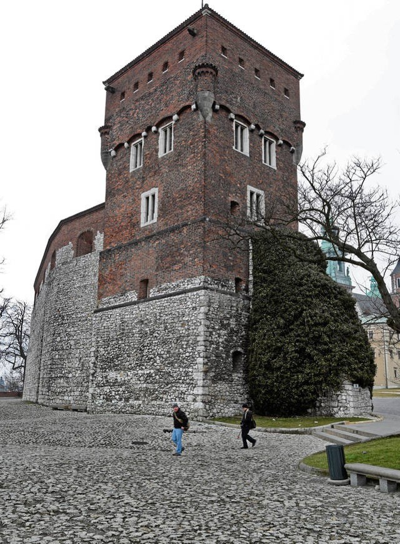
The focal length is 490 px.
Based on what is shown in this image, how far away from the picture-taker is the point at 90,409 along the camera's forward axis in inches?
923

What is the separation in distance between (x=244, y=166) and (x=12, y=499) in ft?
63.9

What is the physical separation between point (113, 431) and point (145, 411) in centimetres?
528

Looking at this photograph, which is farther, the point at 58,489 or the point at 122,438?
the point at 122,438

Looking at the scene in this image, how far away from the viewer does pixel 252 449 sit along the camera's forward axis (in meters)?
13.0

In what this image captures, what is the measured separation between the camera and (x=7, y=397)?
54906 millimetres

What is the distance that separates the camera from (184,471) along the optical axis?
970cm

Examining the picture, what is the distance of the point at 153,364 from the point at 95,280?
795 centimetres

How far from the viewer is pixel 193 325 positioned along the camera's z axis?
66.0ft

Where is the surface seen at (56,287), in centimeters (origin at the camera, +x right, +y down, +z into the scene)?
(-901, 96, 3088)

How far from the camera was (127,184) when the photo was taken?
26016mm

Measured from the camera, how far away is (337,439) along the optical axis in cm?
1415

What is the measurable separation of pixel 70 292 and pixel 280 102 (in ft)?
52.9

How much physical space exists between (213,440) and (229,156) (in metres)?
13.6

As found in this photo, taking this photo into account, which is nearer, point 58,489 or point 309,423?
point 58,489

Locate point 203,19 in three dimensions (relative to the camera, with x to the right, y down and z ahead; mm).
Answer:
(166, -12152, 23688)

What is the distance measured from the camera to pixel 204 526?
597cm

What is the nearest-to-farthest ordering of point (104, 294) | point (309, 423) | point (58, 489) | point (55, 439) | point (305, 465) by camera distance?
point (58, 489) < point (305, 465) < point (55, 439) < point (309, 423) < point (104, 294)

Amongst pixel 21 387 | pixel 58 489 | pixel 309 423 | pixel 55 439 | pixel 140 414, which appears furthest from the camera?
pixel 21 387

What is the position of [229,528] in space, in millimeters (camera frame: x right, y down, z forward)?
(351, 3087, 5930)

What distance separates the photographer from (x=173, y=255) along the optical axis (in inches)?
869

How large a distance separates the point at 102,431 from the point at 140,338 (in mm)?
6647

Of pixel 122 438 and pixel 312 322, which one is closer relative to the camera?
pixel 122 438
